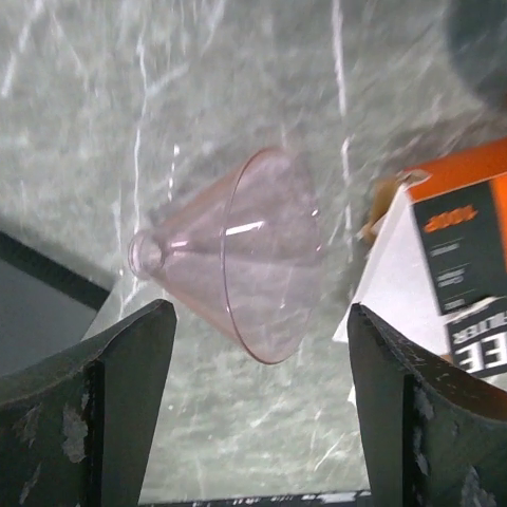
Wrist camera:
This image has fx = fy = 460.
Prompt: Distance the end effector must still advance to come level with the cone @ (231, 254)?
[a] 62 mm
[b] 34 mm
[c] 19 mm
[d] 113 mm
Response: d

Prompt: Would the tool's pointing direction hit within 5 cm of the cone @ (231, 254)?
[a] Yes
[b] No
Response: b

